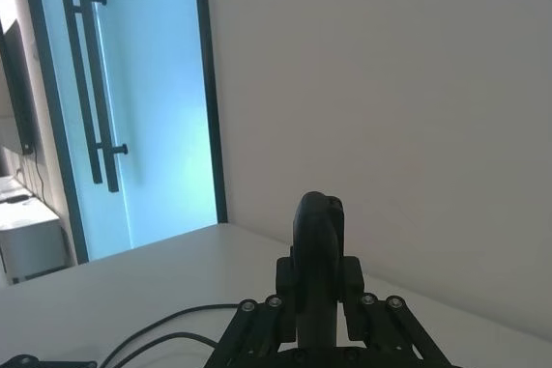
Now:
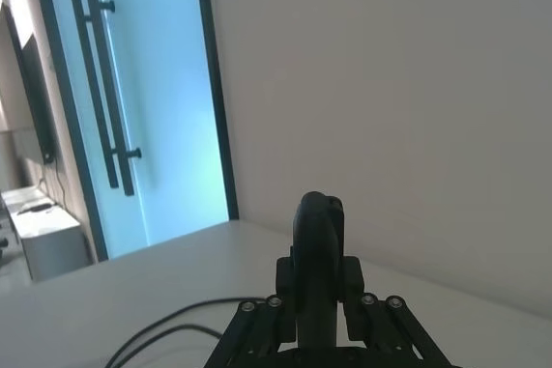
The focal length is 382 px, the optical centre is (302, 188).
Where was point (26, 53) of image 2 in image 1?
[8, 39]
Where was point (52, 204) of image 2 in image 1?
[30, 196]
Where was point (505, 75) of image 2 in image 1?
[502, 97]
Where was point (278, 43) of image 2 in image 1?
[277, 50]
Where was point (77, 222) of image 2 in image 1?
[56, 216]
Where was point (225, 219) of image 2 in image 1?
[214, 222]
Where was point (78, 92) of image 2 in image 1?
[63, 83]
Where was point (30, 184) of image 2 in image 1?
[6, 173]
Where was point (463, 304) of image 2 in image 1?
[452, 317]
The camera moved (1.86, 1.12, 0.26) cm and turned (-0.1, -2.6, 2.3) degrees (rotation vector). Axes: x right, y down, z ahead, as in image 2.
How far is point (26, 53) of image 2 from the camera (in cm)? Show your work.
In image 1: (8, 39)
Lens distortion: small
Without the rotation = (8, 39) rotated by (0.1, 2.6, -2.3) degrees = (29, 54)
Shift in x = 29 - 26 = 3 px, too small to triangulate
Depth by eye ~ 229.1 cm
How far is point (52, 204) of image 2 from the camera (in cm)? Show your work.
In image 1: (30, 196)
Lens distortion: small
Without the rotation = (30, 196) rotated by (0.1, 2.6, -2.3) degrees = (56, 205)
Shift in x = 56 - 52 = 4 px, too small to triangulate
Depth by eye ~ 232.1 cm
